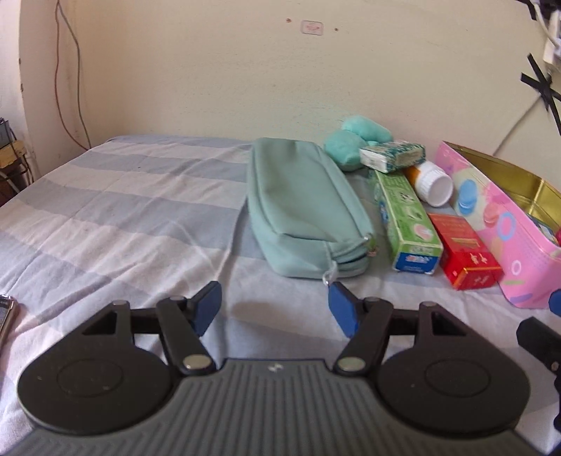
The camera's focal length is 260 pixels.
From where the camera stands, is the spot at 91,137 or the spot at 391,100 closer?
spot at 391,100
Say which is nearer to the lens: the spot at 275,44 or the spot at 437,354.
spot at 437,354
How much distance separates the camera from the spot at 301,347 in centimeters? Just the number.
15
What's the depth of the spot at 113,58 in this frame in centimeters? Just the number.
39
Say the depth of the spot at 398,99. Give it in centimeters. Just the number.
37
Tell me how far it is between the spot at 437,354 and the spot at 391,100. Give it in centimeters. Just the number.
43
